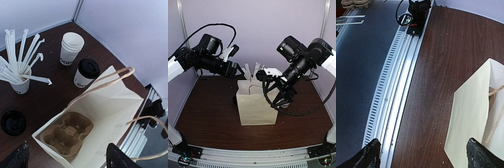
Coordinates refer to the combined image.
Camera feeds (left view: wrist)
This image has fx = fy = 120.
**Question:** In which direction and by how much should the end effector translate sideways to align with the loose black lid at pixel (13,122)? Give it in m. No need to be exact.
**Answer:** Roughly 0.19 m left for the loose black lid at pixel (13,122).

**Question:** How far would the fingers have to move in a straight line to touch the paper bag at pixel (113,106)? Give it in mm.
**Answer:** Close to 250 mm.

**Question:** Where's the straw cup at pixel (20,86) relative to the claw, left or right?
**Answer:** Easy: left.

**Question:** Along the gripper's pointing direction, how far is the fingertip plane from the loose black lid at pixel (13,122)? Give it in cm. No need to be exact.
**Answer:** Roughly 23 cm ahead of the tips.

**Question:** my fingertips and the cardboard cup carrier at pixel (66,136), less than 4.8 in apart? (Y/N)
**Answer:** N

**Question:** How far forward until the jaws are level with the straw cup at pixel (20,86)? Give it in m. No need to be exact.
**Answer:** About 0.28 m.

